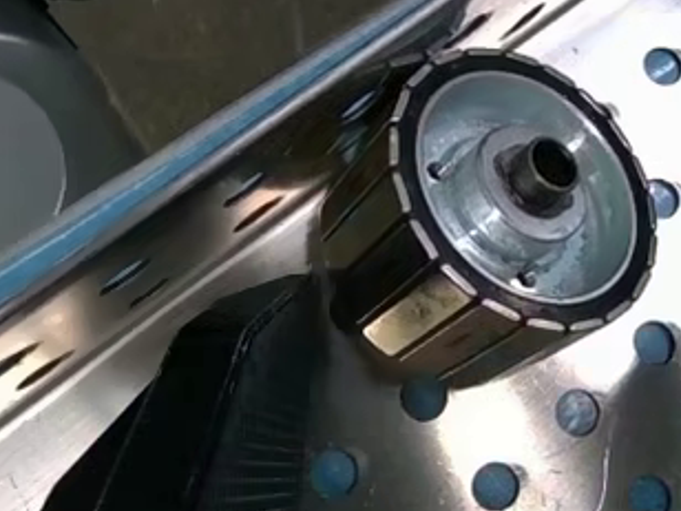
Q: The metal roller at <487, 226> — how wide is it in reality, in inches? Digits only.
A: 1.3
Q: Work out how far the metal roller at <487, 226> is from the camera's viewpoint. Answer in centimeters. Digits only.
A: 9.4
